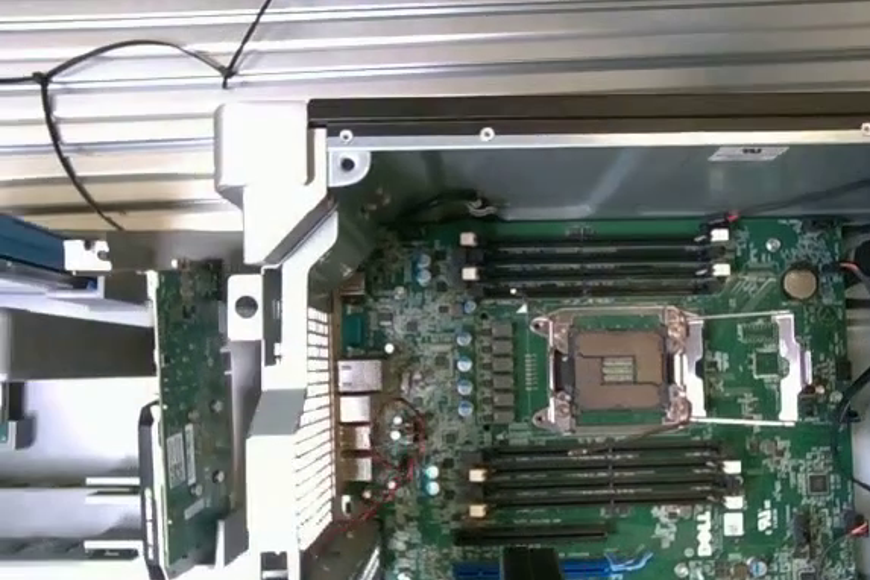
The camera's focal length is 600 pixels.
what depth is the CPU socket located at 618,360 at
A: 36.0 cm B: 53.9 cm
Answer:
A
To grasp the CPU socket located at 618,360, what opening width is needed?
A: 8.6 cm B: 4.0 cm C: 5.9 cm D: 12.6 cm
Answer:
A
